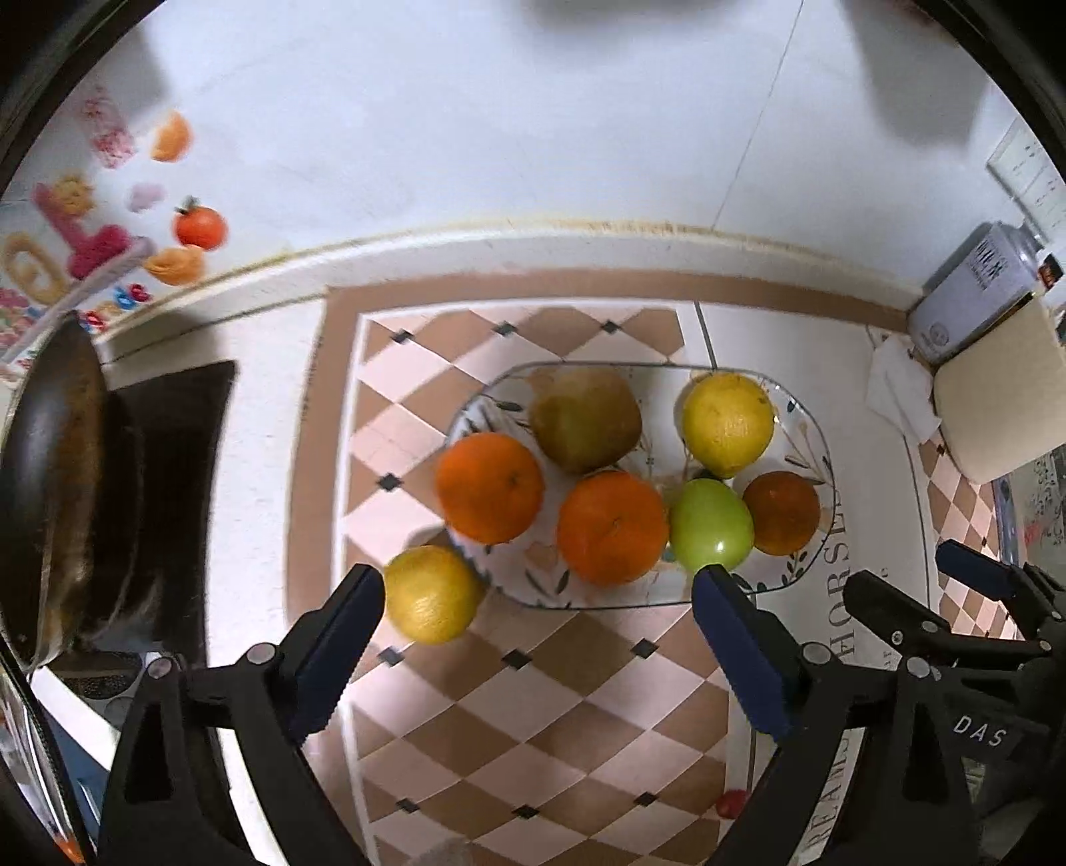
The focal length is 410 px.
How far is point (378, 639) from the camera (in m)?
0.239
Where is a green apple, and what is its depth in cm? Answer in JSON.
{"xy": [713, 524], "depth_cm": 20.8}
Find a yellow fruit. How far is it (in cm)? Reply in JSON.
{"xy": [432, 593], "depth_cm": 20.2}
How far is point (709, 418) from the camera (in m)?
0.233
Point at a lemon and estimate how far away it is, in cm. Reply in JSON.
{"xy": [727, 424], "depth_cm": 22.7}
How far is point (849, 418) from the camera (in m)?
0.295
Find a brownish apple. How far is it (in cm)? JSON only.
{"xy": [584, 419], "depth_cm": 21.9}
